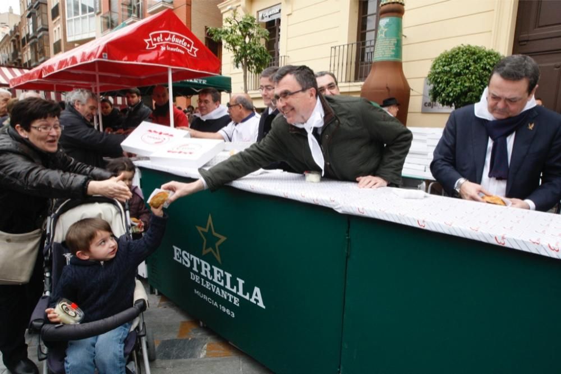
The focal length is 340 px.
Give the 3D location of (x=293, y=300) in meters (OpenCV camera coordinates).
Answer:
(0.08, 0.66, 1.99)

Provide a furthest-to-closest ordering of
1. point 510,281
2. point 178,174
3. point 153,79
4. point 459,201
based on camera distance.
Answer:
point 153,79
point 178,174
point 459,201
point 510,281

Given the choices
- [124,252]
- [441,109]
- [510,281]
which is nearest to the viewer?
[510,281]

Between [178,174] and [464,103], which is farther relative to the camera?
[464,103]

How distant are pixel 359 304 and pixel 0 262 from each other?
86.1 inches

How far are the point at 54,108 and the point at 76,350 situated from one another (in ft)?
4.84

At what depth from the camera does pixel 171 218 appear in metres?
2.96

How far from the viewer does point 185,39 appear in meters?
4.26

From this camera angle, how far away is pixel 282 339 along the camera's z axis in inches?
82.9

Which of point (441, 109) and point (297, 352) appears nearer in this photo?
point (297, 352)

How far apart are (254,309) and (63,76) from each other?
534 cm

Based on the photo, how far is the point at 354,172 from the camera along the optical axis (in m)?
2.26

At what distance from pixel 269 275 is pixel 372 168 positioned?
978mm

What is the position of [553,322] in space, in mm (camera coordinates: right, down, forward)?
(920, 457, 1155)

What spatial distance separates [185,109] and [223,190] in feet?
45.7

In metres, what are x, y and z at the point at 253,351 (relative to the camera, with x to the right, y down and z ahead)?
(-0.19, 1.13, 2.35)

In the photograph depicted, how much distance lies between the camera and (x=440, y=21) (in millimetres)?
7828

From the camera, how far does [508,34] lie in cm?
673

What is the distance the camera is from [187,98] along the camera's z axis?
16938 millimetres

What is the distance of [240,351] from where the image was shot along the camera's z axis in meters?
2.59

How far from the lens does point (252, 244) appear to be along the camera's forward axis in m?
2.20

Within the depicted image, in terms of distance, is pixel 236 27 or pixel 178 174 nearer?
pixel 178 174

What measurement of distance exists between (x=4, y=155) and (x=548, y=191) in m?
3.18
